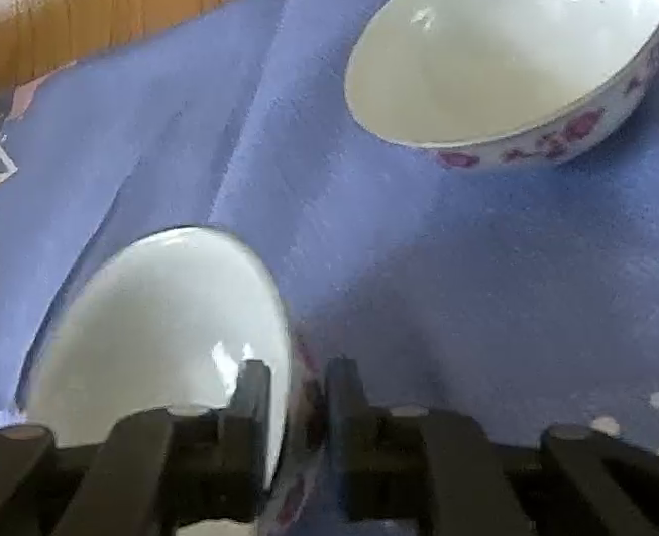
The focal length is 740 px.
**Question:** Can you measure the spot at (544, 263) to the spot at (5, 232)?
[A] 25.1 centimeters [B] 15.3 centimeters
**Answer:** A

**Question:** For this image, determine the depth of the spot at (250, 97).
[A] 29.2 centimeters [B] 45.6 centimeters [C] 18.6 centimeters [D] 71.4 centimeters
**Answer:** A

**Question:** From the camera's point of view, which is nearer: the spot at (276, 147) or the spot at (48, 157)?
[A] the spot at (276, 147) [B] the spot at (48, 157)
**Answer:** A

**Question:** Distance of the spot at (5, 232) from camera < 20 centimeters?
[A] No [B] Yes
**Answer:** A

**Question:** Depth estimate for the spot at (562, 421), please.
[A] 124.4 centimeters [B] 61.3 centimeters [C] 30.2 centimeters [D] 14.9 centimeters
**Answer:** D

